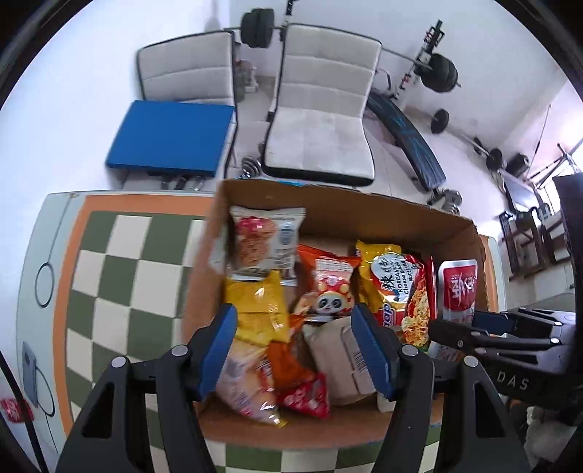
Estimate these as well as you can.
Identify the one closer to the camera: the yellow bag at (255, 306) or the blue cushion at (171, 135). yellow bag
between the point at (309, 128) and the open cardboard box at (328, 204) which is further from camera point at (309, 128)
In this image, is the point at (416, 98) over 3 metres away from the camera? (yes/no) No.
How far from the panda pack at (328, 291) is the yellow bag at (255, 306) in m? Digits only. 0.080
